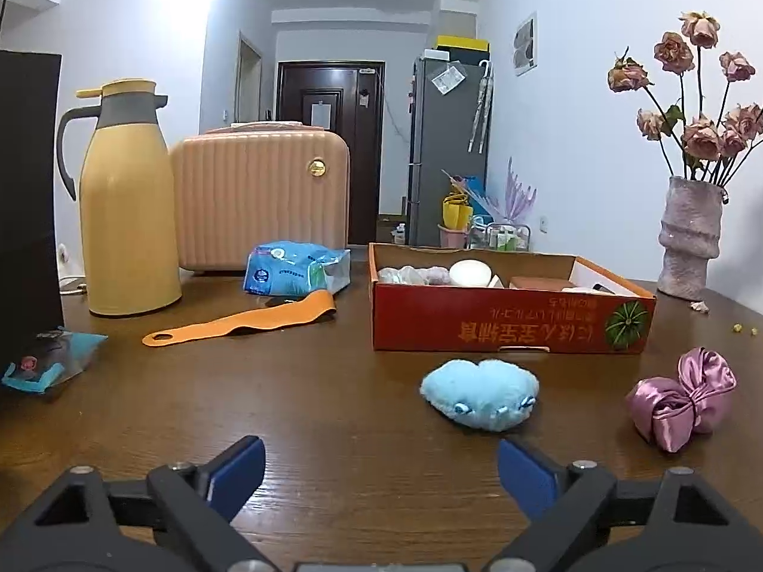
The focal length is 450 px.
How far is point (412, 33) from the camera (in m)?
4.16
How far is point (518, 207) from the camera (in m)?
2.43
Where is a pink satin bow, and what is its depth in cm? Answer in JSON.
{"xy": [669, 409], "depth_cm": 28.5}
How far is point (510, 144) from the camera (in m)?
2.55
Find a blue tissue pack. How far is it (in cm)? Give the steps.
Pixel: (290, 269)
Endpoints: (247, 265), (349, 275)
Span in the image = √((349 - 247)² + (275 - 265)²) = 102 px
Real span ≈ 14.8 cm
Distance from the camera = focal length · real span / span in the image = 450 · 14.8 / 102 = 65.3 cm
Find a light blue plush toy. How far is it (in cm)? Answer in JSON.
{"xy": [493, 396], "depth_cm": 31.4}
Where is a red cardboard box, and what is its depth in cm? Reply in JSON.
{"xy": [413, 318], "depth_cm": 44.2}
